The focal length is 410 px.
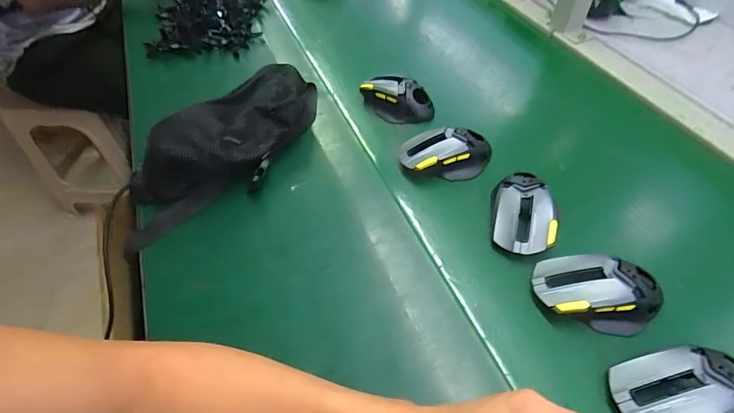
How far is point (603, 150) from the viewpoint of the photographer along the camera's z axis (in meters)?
0.934

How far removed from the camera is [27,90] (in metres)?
1.005

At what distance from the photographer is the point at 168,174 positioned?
0.492m

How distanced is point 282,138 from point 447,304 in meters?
0.294

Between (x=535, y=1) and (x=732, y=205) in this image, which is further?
(x=732, y=205)

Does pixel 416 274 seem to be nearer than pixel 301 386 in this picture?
No

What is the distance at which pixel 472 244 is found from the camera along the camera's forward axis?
0.460 meters

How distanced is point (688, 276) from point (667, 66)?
65.5 cm

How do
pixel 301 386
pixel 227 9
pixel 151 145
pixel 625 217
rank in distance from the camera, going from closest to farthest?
pixel 301 386 → pixel 151 145 → pixel 227 9 → pixel 625 217

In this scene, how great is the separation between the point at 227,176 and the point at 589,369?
0.432 metres

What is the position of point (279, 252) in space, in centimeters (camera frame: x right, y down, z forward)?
(-9.8, 5.1, 45.0)

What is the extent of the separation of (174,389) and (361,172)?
0.317 metres

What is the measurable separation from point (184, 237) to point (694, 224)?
108.0 cm

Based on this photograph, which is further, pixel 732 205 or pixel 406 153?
pixel 732 205

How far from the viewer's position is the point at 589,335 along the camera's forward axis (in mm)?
390

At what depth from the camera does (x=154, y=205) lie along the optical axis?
0.509 metres

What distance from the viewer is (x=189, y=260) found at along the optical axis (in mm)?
454

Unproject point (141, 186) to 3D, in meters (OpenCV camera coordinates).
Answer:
(-0.285, -0.025, 0.507)

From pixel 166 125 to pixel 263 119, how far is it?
0.372ft

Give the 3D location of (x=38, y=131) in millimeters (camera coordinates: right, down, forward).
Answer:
(-1195, -271, 1454)

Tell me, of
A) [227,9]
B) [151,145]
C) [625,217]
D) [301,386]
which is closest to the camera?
[301,386]

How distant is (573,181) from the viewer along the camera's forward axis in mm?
1031

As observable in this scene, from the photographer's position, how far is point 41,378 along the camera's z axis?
0.239 m
